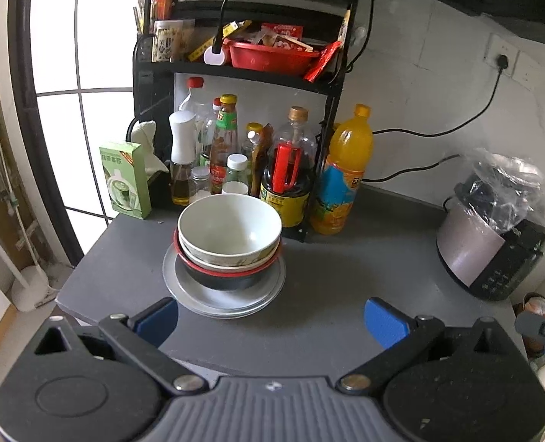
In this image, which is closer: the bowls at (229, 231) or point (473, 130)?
The bowls at (229, 231)
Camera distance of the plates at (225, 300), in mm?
Roughly 435 mm
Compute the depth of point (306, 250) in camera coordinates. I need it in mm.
Roughly 588 mm
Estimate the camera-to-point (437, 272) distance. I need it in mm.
Roughly 585 mm
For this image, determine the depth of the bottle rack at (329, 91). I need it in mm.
Roughly 432 mm
